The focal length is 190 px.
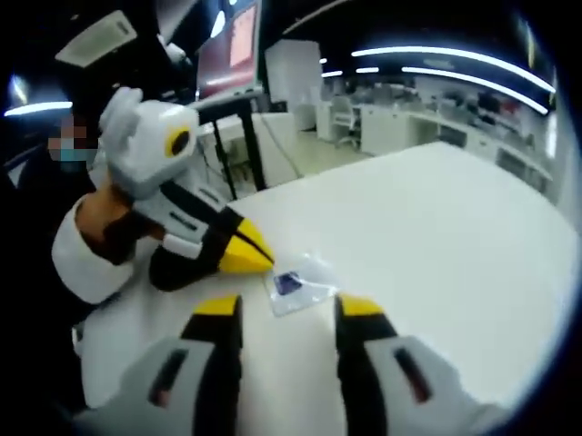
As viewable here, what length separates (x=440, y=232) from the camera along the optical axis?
0.643 ft

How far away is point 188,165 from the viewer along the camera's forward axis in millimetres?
168

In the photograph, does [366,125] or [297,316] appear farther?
[366,125]

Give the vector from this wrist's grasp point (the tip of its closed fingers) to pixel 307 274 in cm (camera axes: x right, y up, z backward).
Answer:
(0.7, -0.4, -5.4)

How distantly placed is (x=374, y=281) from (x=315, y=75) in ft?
15.474

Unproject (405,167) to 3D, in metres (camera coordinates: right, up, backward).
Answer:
(0.270, 0.112, -0.377)

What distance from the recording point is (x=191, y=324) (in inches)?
2.90

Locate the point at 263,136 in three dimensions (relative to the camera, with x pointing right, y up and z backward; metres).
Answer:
(-0.244, 0.731, -1.654)

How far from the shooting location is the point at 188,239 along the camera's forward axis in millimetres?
134

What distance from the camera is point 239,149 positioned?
1765mm

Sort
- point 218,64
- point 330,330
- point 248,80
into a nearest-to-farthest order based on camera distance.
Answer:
point 330,330, point 248,80, point 218,64

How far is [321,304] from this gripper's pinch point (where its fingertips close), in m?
0.038

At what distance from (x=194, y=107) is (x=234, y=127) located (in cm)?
143.1

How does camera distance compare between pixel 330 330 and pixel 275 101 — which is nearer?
pixel 330 330

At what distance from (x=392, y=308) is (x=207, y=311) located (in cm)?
14.6

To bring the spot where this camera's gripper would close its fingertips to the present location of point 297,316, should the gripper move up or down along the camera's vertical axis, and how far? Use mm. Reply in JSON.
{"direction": "down", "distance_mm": 31}

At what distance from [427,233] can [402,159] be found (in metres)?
0.304

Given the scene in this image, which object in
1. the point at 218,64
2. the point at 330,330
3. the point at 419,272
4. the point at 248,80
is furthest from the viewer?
the point at 218,64

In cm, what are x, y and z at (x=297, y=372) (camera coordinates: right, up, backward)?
(0.6, -11.5, -10.4)

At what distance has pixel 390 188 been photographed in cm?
30.4

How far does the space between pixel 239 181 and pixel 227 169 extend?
24.10 inches

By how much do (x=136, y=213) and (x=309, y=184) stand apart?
11.24 inches

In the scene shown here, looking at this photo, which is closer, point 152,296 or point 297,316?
point 297,316

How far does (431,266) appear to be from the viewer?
159 mm

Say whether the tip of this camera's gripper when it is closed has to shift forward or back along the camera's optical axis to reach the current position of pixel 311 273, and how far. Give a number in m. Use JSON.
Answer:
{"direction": "forward", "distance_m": 0.055}

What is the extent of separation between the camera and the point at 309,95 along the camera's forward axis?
3.683m

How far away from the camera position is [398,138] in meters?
1.981
